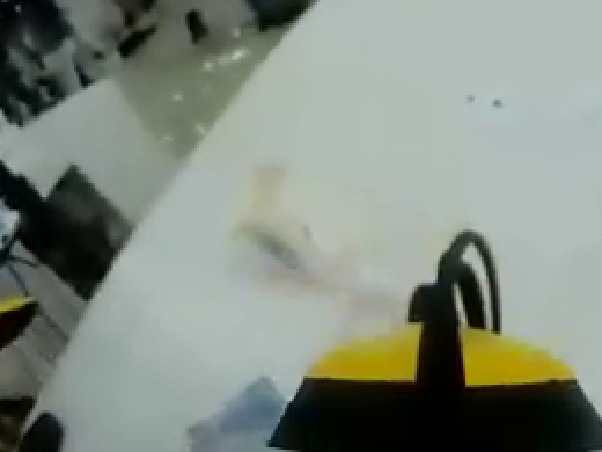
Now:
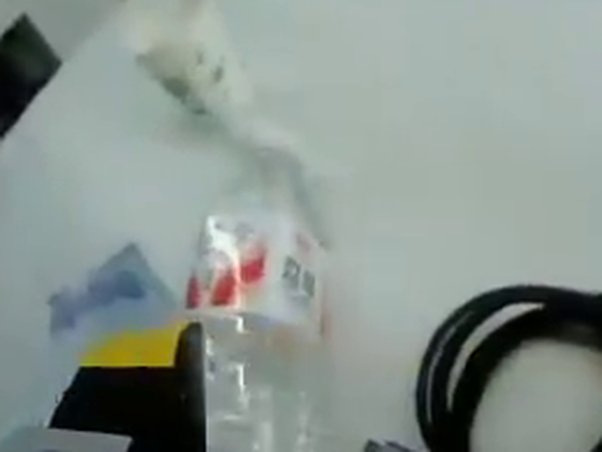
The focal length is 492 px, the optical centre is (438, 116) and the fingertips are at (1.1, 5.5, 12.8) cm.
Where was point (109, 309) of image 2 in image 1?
[250, 431]
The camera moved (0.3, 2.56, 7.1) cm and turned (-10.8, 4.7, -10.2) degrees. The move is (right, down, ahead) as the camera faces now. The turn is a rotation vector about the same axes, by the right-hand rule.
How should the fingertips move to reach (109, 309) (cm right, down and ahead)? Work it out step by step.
Same point in image 1: (250, 431)
Lens distortion: too large to triangulate
Depth by eye ≈ 22.0 cm
Right of the camera ≈ -18.9 cm
Down from the camera ≈ 11.1 cm
Offset = (right, down, depth) - fingertips = (-18.9, 11.1, 22.0) - (1.1, 5.5, 12.8) = (-20.0, 5.6, 9.2) cm
Would closing now pinch that exact spot? no
